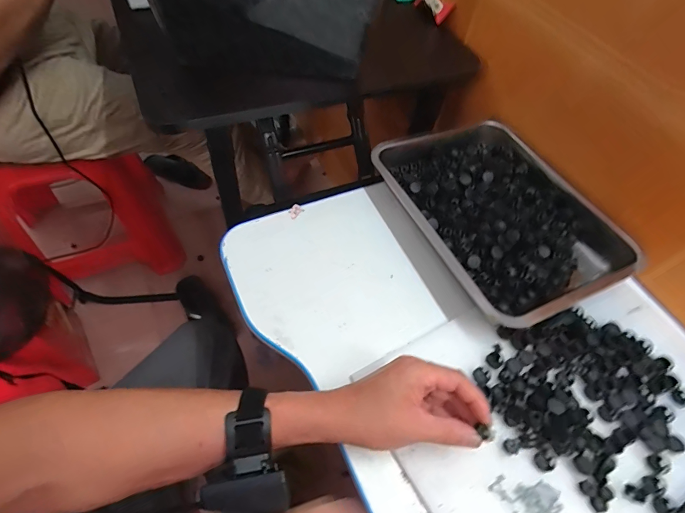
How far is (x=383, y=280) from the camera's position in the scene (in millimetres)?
480

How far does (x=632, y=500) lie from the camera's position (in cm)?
35.4

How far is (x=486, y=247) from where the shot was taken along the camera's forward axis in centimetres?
47.0

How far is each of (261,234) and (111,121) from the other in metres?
0.524

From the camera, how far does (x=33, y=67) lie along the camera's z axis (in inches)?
26.68

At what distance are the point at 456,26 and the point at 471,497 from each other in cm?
68.1

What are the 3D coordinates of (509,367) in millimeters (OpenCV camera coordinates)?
(179, 119, 411)

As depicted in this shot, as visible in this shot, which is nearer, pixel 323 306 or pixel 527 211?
pixel 323 306

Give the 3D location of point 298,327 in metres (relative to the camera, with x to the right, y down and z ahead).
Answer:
(-0.050, 0.080, 0.436)

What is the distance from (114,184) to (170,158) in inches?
25.56

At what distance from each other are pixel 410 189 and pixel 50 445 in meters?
0.461

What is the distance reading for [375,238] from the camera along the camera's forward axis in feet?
1.680

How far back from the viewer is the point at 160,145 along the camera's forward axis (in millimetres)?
872

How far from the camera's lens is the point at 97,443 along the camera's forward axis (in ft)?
0.919

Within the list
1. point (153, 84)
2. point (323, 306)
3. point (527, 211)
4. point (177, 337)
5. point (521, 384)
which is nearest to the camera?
point (521, 384)

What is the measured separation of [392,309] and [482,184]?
8.93 inches

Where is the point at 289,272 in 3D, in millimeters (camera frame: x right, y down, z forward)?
(-66, 19, 476)

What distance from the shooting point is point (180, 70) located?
1.726ft

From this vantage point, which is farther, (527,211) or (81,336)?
(81,336)

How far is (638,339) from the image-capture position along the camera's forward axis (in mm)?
443

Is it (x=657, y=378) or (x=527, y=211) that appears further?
(x=527, y=211)

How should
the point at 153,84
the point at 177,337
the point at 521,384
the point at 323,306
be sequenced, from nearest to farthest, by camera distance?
the point at 521,384 → the point at 323,306 → the point at 153,84 → the point at 177,337

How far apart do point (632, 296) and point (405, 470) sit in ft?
1.183
